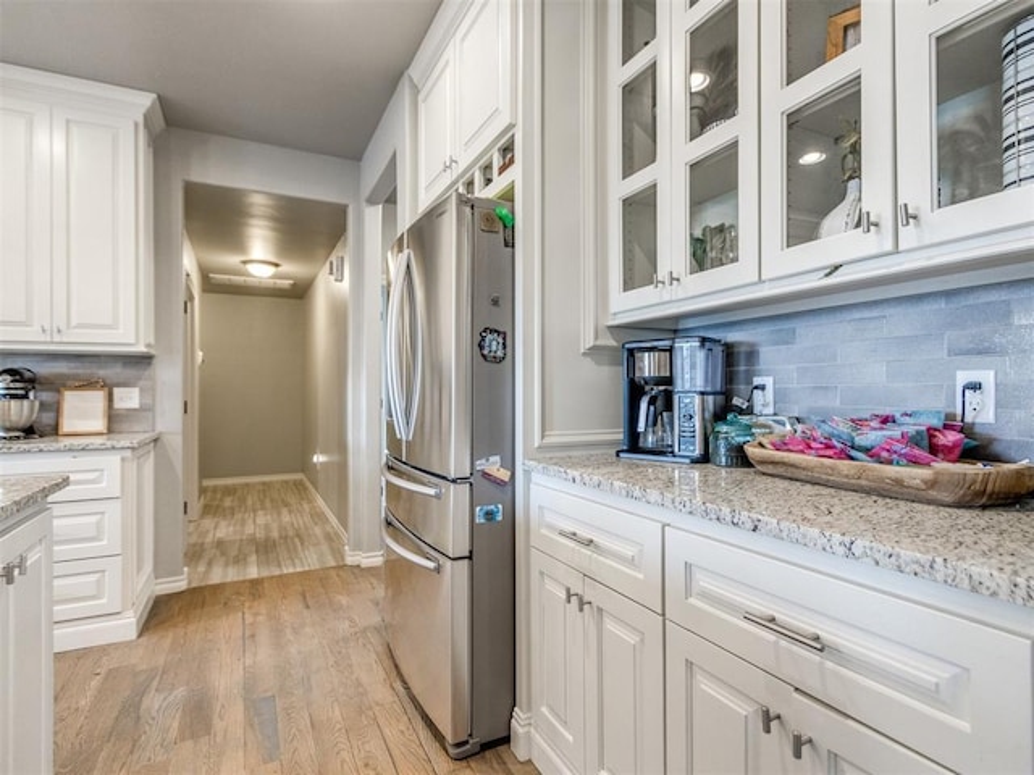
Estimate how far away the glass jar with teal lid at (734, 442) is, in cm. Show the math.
Edge pixels: (733, 412), (733, 467)
True size ≈ 15.1 cm
Size in pixels = 467 - 412 = 55 px
Focal length ≈ 530 px
Depth = focal length * true size / size in pixels = 530 * 15.1 / 55 = 145.5 cm
